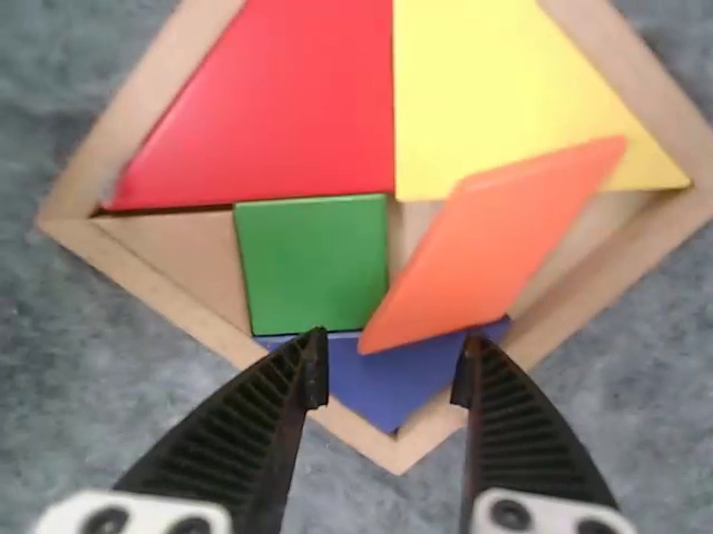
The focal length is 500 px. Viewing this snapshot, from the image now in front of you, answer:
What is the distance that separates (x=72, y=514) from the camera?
70 millimetres

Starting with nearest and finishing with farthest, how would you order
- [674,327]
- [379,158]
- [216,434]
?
[216,434] < [379,158] < [674,327]

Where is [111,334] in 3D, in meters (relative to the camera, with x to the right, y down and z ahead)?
(-0.071, 0.019, 0.140)

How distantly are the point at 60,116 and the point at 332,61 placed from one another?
66 mm

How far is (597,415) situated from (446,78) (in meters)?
0.109

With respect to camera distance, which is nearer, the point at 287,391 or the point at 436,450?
the point at 287,391

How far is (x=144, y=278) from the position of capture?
125 millimetres

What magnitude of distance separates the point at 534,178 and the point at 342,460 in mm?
103

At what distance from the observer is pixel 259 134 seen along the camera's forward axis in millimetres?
111

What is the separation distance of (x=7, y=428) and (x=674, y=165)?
197mm

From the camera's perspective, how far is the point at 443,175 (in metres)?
0.116

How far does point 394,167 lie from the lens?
11.5 centimetres

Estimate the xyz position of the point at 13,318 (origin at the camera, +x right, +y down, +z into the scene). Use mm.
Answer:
(-97, 14, 138)

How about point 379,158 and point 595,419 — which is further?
point 595,419

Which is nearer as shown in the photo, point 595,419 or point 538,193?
point 538,193

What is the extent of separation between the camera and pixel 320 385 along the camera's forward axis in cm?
11.5

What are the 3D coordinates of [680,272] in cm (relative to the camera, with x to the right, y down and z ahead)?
(8.4, 0.1, 13.6)

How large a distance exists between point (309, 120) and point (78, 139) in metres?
0.057

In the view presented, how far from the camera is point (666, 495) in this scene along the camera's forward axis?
0.540 ft

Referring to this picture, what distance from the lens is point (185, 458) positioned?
85 millimetres

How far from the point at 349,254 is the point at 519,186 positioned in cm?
4.2

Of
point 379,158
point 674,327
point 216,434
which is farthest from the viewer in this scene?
point 674,327

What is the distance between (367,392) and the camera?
138 millimetres
